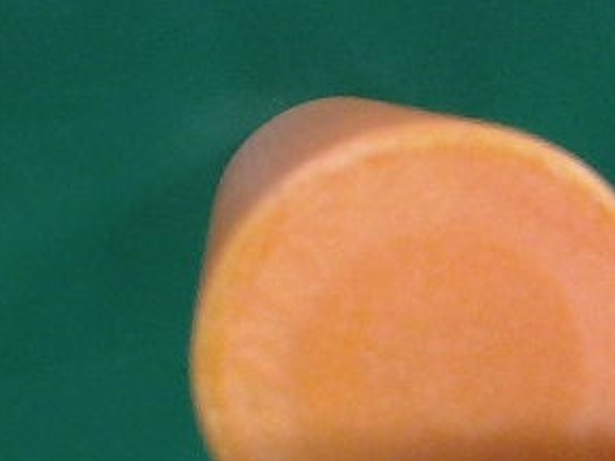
Prompt: Tell me the distance from the viewpoint to the spot at (x=238, y=291). Report lengths in m. Digits only.
Response: 0.108

Prompt: I need to know: is the spot at (x=272, y=304) over 0.09 metres from the camera? (Y/N)
Response: Y

Prompt: What's the spatial distance between the spot at (x=238, y=291) and the spot at (x=156, y=229) in m? Digits only.
Response: 0.059

